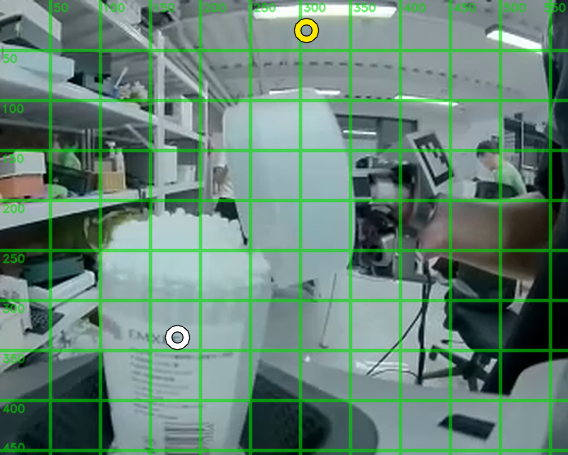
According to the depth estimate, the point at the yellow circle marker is 280.5 centimetres from the camera.
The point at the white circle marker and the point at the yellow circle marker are 363.1 centimetres apart.
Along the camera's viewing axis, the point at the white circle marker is 6.0 centimetres out.
